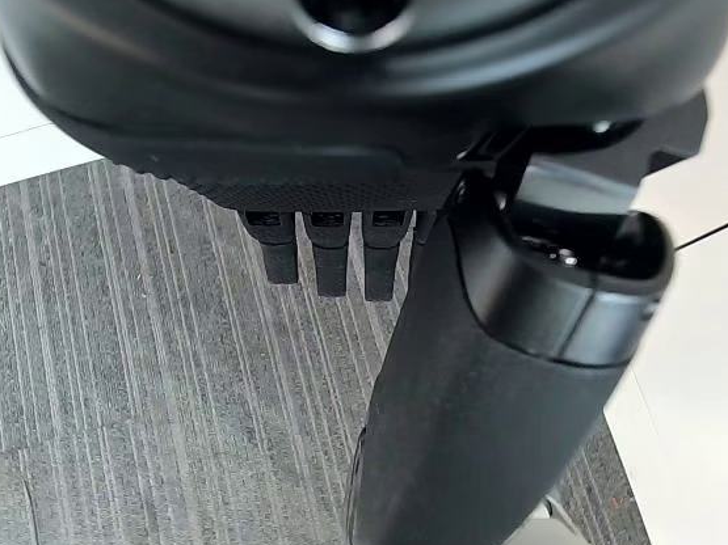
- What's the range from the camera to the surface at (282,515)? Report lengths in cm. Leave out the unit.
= 51.0
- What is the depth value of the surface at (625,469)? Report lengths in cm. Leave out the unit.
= 50.2
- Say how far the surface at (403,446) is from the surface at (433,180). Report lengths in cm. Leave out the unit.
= 5.2
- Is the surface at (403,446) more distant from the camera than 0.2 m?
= no
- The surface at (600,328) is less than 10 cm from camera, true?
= yes
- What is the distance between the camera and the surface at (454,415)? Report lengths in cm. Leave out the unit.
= 6.6
